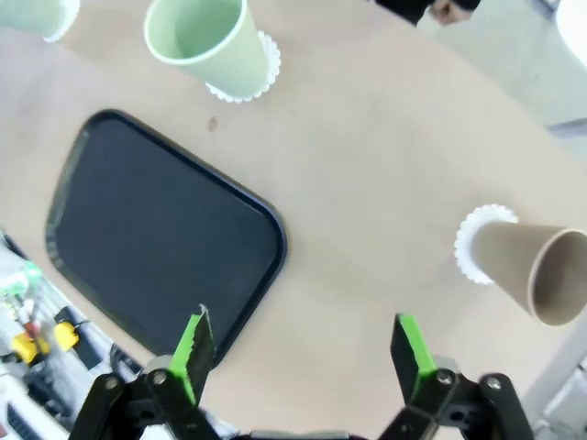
Q1. How far apart are pixel (x=60, y=129) and pixel (x=93, y=42) in real space, point to point in centimetres?
A1. 14.4

Q2. Can you tell how far pixel (x=493, y=350) is from the camera in centimetres?
A2. 38.1

Q3. In this picture, how far from the camera is pixel (x=415, y=380) in centimetres?
A3. 9.8

